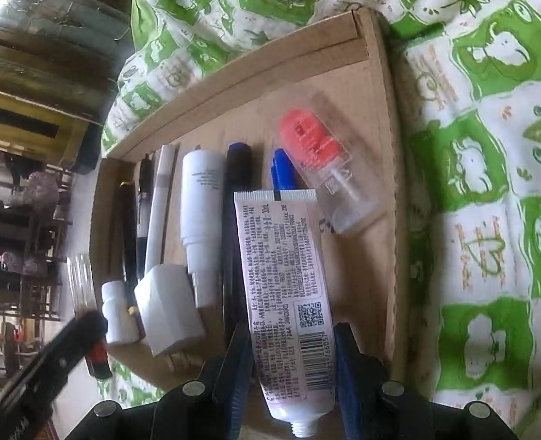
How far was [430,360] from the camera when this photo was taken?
0.102 m

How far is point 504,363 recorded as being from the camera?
0.080 metres

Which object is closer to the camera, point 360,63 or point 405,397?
point 405,397

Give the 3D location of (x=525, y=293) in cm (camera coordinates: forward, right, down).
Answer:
(7.6, 9.1, 2.3)

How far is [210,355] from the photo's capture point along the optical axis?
0.605 ft

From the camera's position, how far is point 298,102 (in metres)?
0.175

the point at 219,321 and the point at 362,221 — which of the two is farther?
the point at 219,321

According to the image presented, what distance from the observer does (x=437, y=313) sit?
0.344ft

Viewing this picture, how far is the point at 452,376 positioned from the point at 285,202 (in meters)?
0.103

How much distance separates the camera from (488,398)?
0.263ft

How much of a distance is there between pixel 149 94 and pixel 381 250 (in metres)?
0.254

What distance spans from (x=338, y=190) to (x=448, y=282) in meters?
0.068

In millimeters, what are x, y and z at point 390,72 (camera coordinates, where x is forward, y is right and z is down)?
(126, 57, -74)

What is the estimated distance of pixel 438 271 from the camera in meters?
0.109

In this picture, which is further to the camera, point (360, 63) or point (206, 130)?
point (206, 130)

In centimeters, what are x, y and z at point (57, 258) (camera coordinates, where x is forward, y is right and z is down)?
(244.9, -215.7, 30.9)

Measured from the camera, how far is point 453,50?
9.1 centimetres

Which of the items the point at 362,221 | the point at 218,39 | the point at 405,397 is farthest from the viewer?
the point at 218,39

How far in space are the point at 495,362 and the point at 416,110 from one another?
113 mm

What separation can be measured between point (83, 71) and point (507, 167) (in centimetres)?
210.9

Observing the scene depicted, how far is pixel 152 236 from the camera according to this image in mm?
240

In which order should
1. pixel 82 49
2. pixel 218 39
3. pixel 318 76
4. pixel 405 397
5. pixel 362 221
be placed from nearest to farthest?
pixel 405 397, pixel 362 221, pixel 318 76, pixel 218 39, pixel 82 49
